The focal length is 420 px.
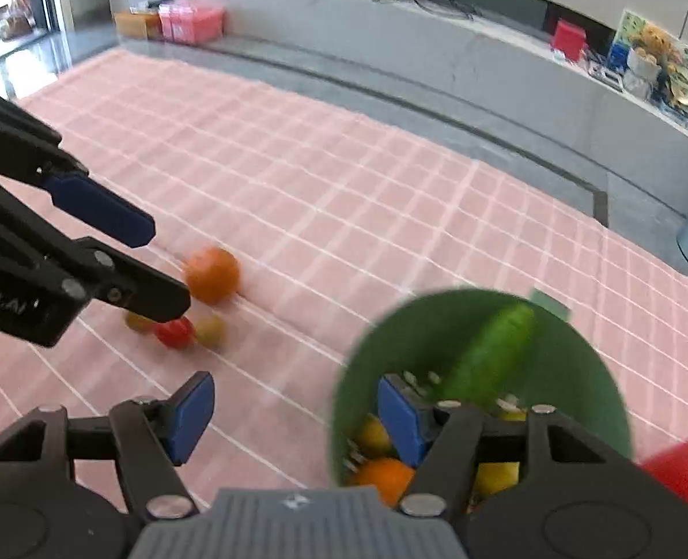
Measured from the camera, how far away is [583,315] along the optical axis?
0.383 m

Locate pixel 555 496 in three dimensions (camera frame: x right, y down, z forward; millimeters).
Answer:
(33, 32, 53)

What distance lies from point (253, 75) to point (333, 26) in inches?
15.85

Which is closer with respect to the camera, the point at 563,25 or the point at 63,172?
the point at 63,172

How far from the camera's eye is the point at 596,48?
135.0 centimetres

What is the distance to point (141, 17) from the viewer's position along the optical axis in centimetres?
170.7

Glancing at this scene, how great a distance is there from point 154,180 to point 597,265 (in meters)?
0.507

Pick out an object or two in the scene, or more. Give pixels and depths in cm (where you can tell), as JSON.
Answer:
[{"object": "green bowl", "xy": [391, 335], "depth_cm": 26.9}, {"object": "red cherry tomato", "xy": [175, 332]}]

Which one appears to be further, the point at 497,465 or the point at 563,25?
the point at 563,25

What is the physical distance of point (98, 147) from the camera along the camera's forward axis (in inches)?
18.57

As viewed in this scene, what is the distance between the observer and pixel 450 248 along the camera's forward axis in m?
0.417

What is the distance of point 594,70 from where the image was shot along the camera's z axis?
1283mm

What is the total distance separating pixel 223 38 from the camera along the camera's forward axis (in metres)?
1.788

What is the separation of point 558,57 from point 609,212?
1.956ft

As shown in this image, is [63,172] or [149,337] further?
[149,337]

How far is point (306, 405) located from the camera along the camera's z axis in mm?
297

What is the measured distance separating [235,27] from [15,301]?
2.124m

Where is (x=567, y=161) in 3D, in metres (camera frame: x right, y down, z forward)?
(0.837, -0.429, 1.401)
